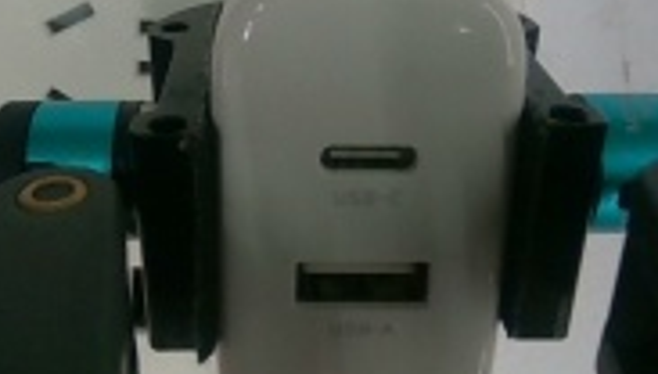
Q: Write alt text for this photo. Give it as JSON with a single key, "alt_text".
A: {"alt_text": "A glossy white charger with a USB-C port above a USB-A port, held between the black jaws of a gripper."}
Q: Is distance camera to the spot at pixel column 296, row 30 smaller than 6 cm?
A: No
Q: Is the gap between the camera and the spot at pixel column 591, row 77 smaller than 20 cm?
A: Yes
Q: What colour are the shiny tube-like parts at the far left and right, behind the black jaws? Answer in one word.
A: Teal
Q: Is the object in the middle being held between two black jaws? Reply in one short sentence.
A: Yes, it sits between two black jaws.
